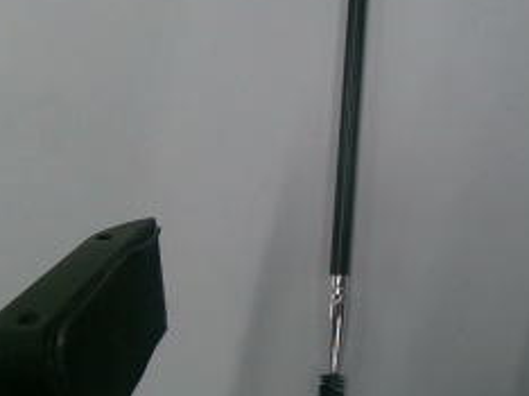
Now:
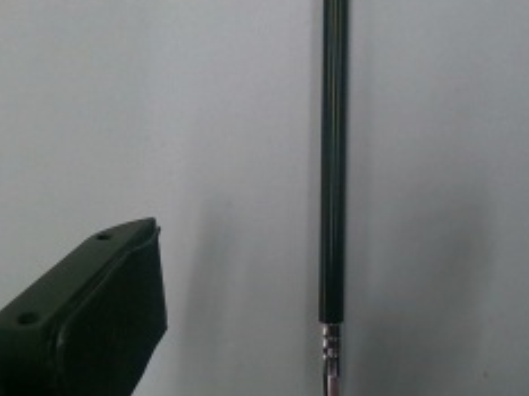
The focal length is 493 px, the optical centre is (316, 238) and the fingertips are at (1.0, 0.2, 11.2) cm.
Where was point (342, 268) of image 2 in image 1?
[350, 234]
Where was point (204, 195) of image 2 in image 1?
[223, 182]
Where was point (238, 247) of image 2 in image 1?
[255, 224]
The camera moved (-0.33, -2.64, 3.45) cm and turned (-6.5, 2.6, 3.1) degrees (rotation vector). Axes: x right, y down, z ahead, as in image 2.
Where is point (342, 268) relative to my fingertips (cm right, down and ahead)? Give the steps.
Same point in image 1: (350, 234)
Lens distortion: small
With the camera's turn undone = (350, 234) rotated by (6.5, -2.6, -3.1) degrees = (326, 177)
Shift in y = 177 - 268 = -91 px
Pixels from centre = 177 - 238 = -61 px
Depth = (focal length * move down - pixels from centre * move ahead) / shift = (493 * (-2.64) - (-61) * 3.45) / (-91) = (-1301.52 - (-210.45)) / (-91) = -1091.07 / (-91) = 12.0 cm
Right of the camera = (x - centre x) * depth / focal length = (342 - 316) * 12.0 / 493 = 0.6 cm
Down from the camera = (y - centre y) * depth / focal length = (268 - 238) * 12.0 / 493 = 0.7 cm
Offset = (right, down, depth) - fingertips = (0.6, 0.7, 12.0) - (1.0, 0.2, 11.2) = (-0.4, 0.5, 0.8) cm
If I closed now, would that point be between the fingertips? maybe
